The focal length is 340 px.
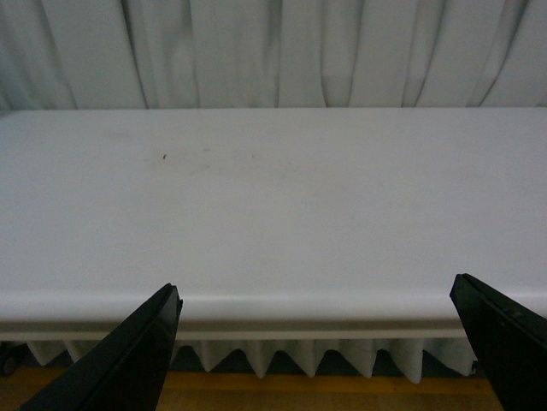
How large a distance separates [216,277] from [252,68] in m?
0.427

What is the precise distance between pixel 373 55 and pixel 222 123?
0.288 meters

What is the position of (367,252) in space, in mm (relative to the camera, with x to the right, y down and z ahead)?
(93, 42, 338)

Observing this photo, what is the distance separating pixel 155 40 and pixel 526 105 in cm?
68.9

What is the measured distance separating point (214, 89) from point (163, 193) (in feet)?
0.909

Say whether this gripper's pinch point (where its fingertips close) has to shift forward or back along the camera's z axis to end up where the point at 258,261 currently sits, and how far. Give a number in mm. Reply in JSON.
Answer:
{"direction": "forward", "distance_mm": 226}

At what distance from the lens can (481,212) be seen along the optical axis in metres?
0.389

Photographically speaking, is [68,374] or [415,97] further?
[415,97]

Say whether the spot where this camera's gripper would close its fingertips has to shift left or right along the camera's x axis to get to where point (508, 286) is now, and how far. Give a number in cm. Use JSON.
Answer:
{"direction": "right", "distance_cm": 19.5}

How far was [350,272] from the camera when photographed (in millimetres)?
316

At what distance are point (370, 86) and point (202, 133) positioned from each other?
313 mm

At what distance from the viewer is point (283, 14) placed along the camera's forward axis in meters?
0.549

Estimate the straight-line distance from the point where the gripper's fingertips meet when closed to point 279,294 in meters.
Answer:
0.204

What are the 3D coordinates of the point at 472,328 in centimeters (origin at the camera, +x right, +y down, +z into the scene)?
(5.4, 3.2, 9.2)

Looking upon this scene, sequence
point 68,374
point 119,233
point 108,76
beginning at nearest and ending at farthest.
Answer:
point 68,374 → point 119,233 → point 108,76

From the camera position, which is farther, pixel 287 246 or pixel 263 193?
pixel 263 193

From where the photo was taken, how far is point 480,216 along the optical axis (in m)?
0.385

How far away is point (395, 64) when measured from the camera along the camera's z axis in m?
0.591

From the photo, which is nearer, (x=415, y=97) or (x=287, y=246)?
(x=287, y=246)

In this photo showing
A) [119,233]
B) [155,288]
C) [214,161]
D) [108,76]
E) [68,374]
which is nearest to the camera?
[68,374]

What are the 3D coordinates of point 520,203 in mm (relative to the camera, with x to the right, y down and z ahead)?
(294, -7, 403)

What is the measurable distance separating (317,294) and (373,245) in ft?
0.290

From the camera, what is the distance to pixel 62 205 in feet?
1.347

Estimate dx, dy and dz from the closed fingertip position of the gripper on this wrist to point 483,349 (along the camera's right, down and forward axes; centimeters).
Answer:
(4.7, 1.4, -1.2)

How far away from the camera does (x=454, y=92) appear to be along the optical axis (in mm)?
621

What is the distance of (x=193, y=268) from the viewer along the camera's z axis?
1.045ft

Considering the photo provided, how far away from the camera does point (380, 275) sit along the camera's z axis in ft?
1.034
